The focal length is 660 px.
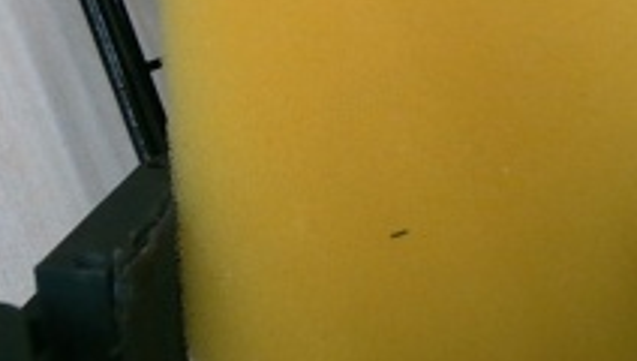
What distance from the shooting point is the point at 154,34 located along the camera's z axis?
0.529 ft

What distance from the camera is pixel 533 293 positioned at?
7.7 centimetres

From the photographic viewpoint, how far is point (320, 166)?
7.9 cm

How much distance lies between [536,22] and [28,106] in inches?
4.84

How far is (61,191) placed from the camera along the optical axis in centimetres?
15.6

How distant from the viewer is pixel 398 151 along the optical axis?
7.8 cm

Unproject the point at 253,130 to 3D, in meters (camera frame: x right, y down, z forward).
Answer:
(-0.008, -0.006, 0.080)

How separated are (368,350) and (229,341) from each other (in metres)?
0.02

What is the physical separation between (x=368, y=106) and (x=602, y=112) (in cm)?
2.9

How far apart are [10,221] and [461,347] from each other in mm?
115

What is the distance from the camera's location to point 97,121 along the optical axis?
0.520 ft

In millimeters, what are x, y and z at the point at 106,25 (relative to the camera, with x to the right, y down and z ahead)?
(-38, -29, 123)

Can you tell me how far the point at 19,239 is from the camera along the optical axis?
15.4 cm

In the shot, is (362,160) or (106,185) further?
(106,185)

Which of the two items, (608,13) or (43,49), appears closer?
(608,13)

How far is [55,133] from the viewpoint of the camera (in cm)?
15.7

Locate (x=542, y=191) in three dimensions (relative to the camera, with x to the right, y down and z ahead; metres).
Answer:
(0.027, 0.001, 0.077)

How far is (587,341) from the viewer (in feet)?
0.25

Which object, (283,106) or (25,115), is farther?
(25,115)

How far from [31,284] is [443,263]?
0.11 m
